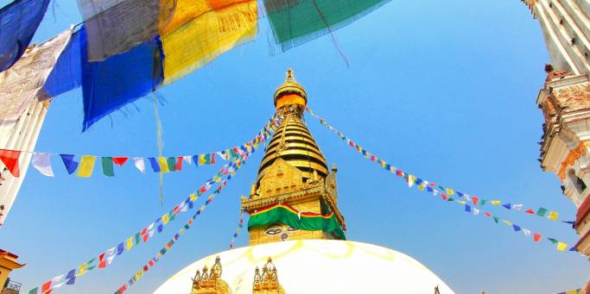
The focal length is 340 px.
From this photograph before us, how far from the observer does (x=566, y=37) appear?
968cm

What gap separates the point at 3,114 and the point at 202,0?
2.64m

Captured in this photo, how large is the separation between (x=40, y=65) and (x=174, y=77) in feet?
6.00

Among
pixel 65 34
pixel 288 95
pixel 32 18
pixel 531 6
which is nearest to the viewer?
pixel 32 18

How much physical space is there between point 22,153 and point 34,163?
96cm

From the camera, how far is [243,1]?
329 cm

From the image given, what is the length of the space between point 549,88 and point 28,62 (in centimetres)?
1091

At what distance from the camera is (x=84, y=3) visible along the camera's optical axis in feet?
9.81

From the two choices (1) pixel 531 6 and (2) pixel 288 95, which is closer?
(1) pixel 531 6

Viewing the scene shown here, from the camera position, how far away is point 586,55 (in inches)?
349

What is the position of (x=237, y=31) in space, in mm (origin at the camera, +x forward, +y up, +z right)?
(3361, 1128, -556)

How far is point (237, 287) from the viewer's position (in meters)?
8.02

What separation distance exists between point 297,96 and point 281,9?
18.9 metres

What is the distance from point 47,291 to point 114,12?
7.96 metres

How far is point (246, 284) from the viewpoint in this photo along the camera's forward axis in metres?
7.97

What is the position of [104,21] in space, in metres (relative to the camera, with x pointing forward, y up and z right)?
(3.08, 1.12, -1.69)

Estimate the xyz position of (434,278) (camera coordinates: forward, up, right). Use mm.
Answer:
(8680, -3326, 3521)

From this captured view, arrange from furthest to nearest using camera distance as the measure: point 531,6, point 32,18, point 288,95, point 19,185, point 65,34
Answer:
point 288,95 > point 531,6 > point 19,185 > point 65,34 > point 32,18

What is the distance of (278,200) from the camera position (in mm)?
15078

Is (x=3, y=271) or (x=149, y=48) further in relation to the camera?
(x=3, y=271)

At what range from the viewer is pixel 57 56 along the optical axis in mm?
3676

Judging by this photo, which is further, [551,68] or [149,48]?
[551,68]

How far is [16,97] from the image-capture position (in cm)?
390
